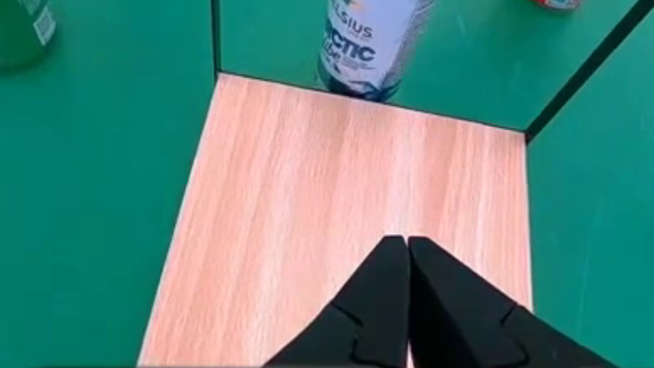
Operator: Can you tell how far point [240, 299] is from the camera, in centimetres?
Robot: ~27.4 centimetres
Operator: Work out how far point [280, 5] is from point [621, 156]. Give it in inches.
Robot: ~11.1 inches
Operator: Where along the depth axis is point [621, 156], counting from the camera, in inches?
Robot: ~15.7 inches
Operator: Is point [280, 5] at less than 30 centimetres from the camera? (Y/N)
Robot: N
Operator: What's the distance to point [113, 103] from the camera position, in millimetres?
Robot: ~356 millimetres
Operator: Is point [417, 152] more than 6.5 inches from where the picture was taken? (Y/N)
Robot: Y
